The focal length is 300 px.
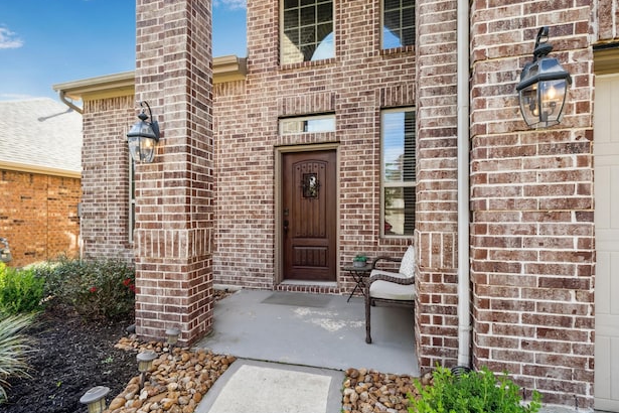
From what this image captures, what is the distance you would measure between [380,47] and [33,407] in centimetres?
509

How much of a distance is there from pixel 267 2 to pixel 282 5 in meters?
0.24

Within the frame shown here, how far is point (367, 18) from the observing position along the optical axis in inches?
168

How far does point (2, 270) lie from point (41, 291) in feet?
1.88

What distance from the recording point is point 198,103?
9.04 feet

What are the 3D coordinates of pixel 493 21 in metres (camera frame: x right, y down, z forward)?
(1.09, -1.10, 1.79)

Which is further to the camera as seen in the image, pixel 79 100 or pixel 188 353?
pixel 79 100

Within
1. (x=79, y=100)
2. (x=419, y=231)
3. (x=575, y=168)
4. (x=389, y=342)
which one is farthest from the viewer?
(x=79, y=100)

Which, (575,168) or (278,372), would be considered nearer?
(575,168)

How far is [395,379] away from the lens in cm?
209

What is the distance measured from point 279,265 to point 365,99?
2786mm

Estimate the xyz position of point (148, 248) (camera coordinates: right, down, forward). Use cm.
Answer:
(-147, 38, 268)

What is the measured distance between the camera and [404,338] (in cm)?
272

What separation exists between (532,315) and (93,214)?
655cm

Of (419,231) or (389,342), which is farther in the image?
(389,342)

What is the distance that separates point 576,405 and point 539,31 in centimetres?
207

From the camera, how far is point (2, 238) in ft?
22.3

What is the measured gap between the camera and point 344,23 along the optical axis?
4352mm

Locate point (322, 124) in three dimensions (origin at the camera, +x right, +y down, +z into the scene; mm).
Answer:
(192, -1232, 4483)

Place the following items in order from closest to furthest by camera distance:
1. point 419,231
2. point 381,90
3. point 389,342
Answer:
point 419,231 → point 389,342 → point 381,90

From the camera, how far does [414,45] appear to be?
13.4ft

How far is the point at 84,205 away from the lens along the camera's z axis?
18.1 feet

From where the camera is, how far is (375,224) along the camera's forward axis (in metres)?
4.22
